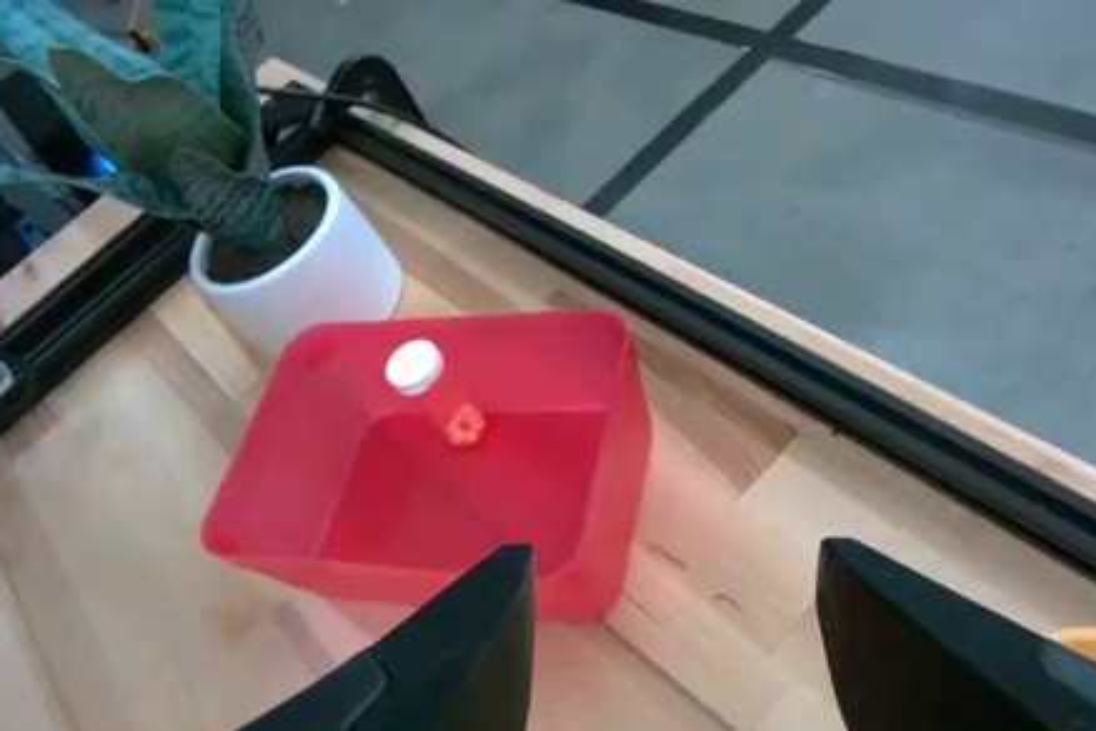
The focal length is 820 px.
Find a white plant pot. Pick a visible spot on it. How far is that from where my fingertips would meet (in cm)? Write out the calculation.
Where the fingertips would meet: at (696, 587), depth ≈ 10.9 cm
White plant pot: at (334, 284), depth ≈ 45.5 cm
Forward = object depth − fingertip depth = 45.5 − 10.9 = 34.6 cm
Right of the fingertips ≈ -16.8 cm
Down from the fingertips ≈ -11.0 cm
Distance = √(forward² + right² + down²) = √(34.6² + (-16.8)² + (-11.0)²) = 40.0 cm
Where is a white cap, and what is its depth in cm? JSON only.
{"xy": [416, 359], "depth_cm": 37.8}
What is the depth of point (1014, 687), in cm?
6.7
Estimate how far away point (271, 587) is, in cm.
41.9
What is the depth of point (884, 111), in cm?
162.8
